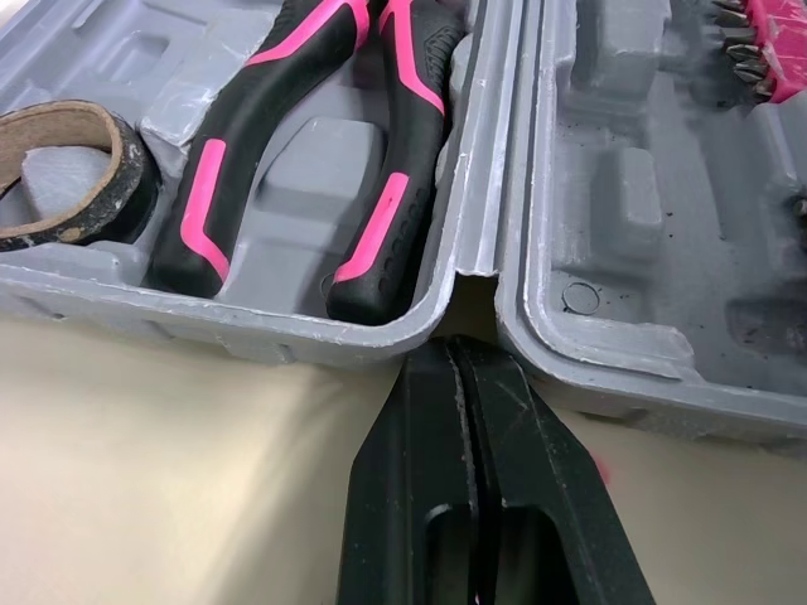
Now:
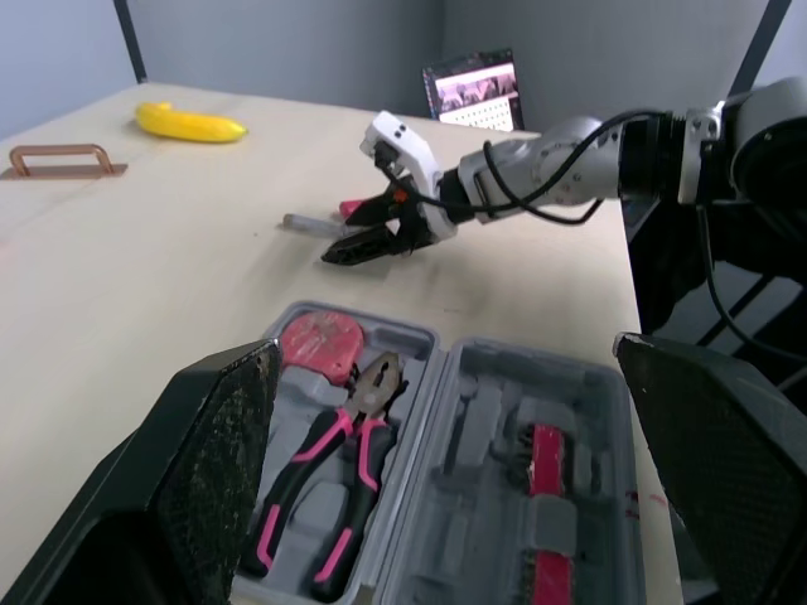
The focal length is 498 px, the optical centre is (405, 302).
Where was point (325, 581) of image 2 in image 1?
[366, 278]
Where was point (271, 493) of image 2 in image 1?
[204, 124]
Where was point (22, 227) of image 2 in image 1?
out of view
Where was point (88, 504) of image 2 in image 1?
on the gripper
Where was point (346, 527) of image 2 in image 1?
[392, 174]
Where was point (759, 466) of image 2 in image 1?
on the gripper
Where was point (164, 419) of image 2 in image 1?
on the gripper
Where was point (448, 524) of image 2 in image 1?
[611, 166]
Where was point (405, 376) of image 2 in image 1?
out of view
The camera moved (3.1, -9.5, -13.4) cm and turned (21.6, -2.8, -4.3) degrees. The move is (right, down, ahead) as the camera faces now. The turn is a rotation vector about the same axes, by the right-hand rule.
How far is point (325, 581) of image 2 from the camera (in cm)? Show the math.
Match in image 1: (366, 278)
Lens distortion: small
With the camera's turn undone = (366, 278) rotated by (-21.6, 2.8, 4.3) degrees = (384, 469)
Shift in y = 469 - 581 = -112 px
Pixels from centre = 469 - 302 = 167 px
Depth = (focal length * move down - pixels from centre * move ahead) / shift = (498 * (-9.5) - 167 * (-13.4)) / (-112) = (-4731 - (-2237.8)) / (-112) = -2493.2 / (-112) = 22.3 cm
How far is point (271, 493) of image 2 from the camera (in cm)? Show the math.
Match in image 1: (204, 124)
Lens distortion: small
With the camera's turn undone = (204, 124) rotated by (-21.6, 2.8, 4.3) degrees = (249, 308)
Shift in y = 308 - 493 = -185 px
Pixels from centre = 308 - 302 = 6 px
Depth = (focal length * move down - pixels from centre * move ahead) / shift = (498 * (-9.5) - 6 * (-13.4)) / (-185) = (-4731 - (-80.4)) / (-185) = -4650.6 / (-185) = 25.1 cm
